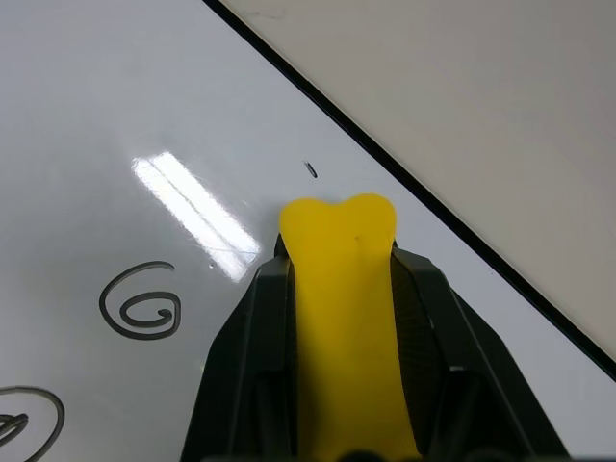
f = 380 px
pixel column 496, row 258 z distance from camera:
12 cm
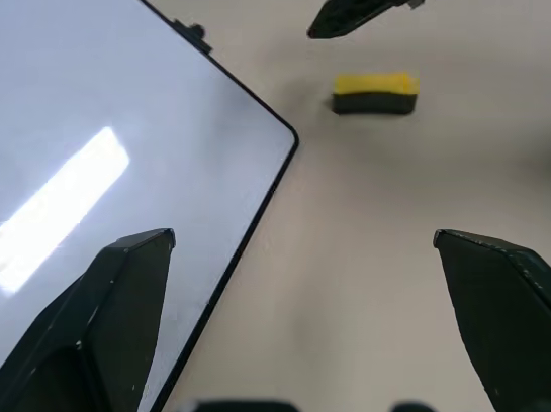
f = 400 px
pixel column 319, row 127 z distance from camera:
32 cm
